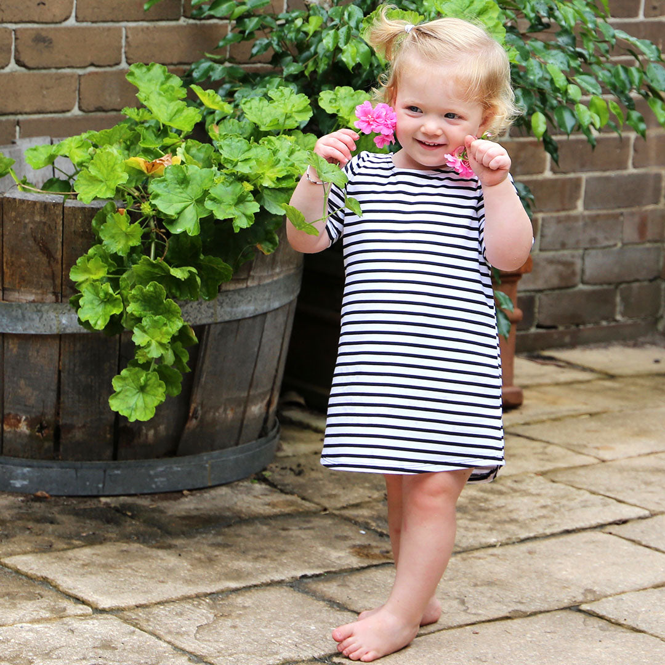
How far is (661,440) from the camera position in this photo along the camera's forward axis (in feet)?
22.0

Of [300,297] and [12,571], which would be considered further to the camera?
[300,297]

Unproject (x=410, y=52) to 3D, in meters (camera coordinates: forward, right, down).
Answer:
(3.71, 0.14, -0.52)

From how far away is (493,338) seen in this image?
3.92m

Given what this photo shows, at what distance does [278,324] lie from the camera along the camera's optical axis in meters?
5.62

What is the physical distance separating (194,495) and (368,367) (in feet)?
5.51

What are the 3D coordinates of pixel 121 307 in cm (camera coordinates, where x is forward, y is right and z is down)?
(449, -47, -6)

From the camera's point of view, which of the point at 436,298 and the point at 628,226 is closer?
the point at 436,298

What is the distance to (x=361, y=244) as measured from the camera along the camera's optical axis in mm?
3905

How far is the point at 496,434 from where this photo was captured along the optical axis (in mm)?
3875

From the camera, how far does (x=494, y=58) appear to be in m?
3.71

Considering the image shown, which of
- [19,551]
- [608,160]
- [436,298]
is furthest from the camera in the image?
[608,160]

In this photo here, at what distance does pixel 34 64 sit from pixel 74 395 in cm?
160

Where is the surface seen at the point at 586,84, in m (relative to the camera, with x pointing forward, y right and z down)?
(5.87, 0.74, -0.72)

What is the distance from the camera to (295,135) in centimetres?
515

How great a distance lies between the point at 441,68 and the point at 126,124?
169cm

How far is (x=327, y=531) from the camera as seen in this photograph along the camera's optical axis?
5.05 metres

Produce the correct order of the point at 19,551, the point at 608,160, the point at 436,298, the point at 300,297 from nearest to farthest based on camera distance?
the point at 436,298 < the point at 19,551 < the point at 300,297 < the point at 608,160

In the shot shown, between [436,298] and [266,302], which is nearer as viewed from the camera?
[436,298]

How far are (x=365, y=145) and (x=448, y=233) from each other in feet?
4.38

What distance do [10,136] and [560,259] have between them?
10.8 feet

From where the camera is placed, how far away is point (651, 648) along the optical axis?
12.8 feet

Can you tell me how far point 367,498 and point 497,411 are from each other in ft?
5.51
